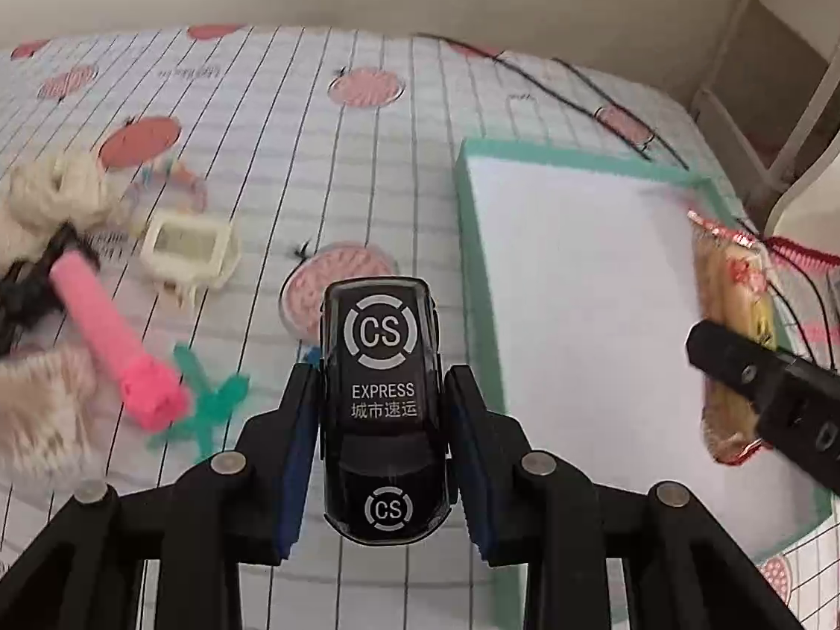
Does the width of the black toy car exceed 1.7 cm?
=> yep
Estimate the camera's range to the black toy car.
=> roughly 9.9 cm
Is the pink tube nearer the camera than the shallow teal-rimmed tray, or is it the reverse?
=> the pink tube
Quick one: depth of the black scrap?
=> roughly 20.1 cm
